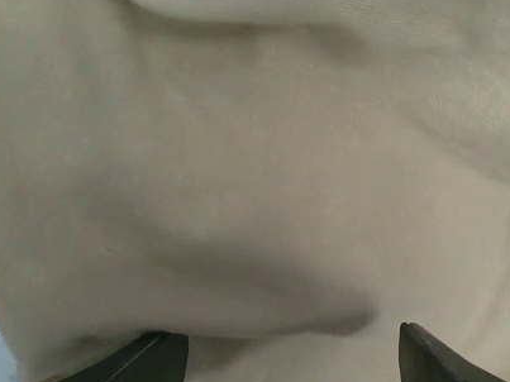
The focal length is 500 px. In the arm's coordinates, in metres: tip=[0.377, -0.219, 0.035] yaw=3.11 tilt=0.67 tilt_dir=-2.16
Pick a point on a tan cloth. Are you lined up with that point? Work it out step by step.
Tan cloth: at (298, 148)
Spot straight below the gripper: (275, 313)
Error right in the image: about 0.008 m
Error up in the image: about 0.053 m
Image right, in the arm's axes = (cos(yaw), sin(yaw)) = (cos(3.11), sin(3.11)) = (-1.000, 0.032)
Image up, in the arm's axes = (-sin(yaw), cos(yaw)) = (-0.032, -1.000)
Move = error right * image right + error up * image up = 0.008 * (-1.000, 0.032) + 0.053 * (-0.032, -1.000) = (-0.010, -0.053) m
Goal = tip + move = (0.377, -0.219) + (-0.010, -0.053) = (0.367, -0.272) m
Length of the move = sqrt((-0.010)^2 + (-0.053)^2) = 0.054 m
Lined up (within 0.02 m)? 0.054 >= 0.02, so no
